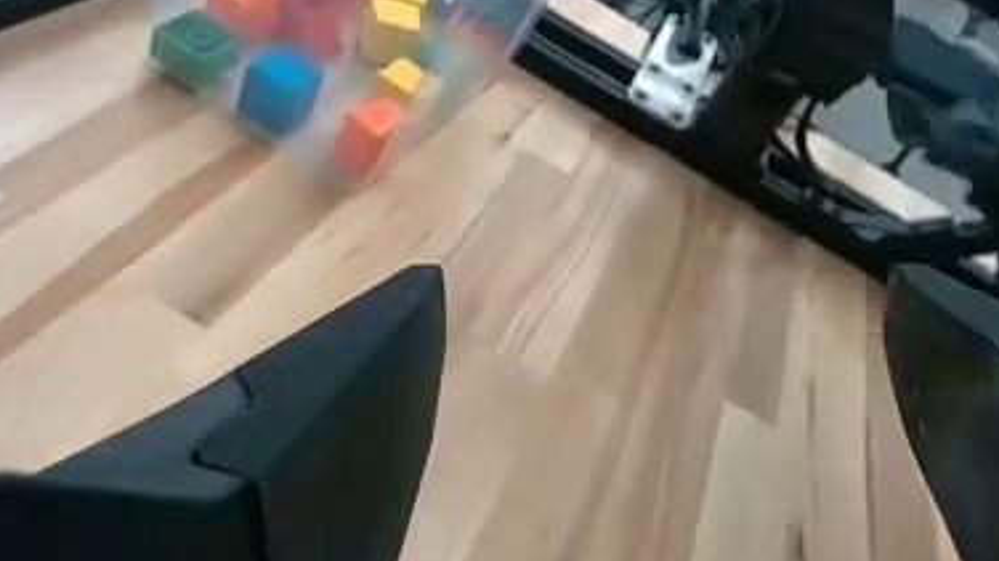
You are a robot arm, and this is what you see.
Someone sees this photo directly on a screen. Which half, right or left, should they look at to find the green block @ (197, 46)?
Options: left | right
left
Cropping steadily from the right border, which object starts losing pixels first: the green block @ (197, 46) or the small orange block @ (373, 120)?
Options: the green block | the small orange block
the small orange block
